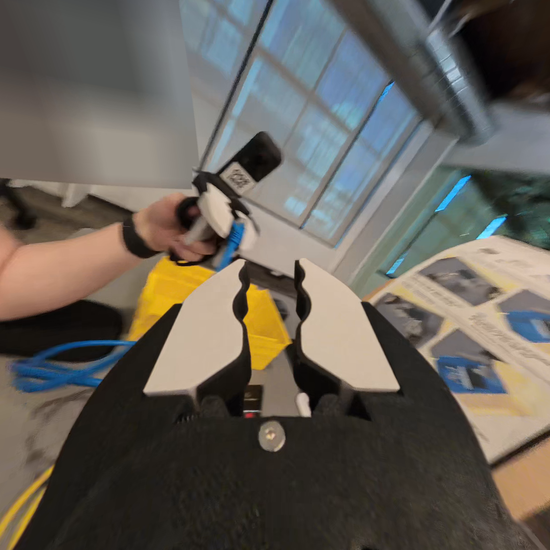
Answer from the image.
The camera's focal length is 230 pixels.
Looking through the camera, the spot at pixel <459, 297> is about 0.40 meters away.
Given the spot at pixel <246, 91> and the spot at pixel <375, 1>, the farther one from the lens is the spot at pixel <246, 91>.
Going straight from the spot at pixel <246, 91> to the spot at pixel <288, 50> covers 0.57 meters.
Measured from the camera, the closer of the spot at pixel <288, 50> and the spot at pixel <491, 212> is the spot at pixel <288, 50>.
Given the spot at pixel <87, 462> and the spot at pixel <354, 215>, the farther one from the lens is the spot at pixel <354, 215>.
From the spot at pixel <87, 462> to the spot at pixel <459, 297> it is 0.50 meters.
